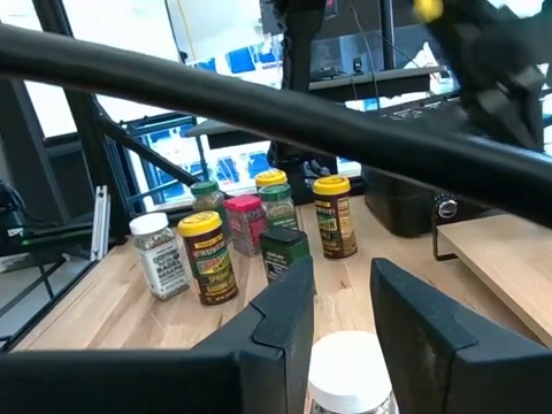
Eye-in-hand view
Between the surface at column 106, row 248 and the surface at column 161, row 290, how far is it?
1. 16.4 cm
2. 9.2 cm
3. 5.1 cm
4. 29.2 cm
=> 4.
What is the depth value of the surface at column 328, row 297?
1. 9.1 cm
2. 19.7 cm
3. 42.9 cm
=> 3.
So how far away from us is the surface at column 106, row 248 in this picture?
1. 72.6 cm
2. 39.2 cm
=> 1.
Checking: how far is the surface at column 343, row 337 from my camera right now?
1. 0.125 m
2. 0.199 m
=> 2.
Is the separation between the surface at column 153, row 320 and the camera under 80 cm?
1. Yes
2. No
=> 1.
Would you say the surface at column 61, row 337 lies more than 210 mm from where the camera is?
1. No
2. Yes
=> 2.
